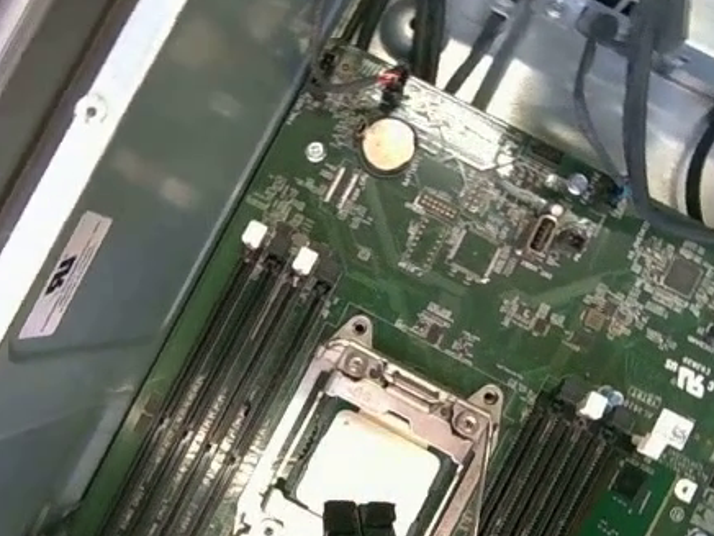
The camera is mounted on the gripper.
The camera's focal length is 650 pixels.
farther from viewpoint the point at (25,313) vs the point at (472,231): the point at (472,231)
the flat-lying cover near (429,402) depth from viewpoint: 24.1 centimetres
depth at the cpu near (369,461): 23.6 centimetres
direct distance the flat-lying cover near (429,402)–the cpu near (369,461): 3.1 centimetres
measured distance the point at (367,399) to the point at (472,231): 7.5 centimetres
dist the point at (596,99) to the point at (158,328): 19.6 centimetres
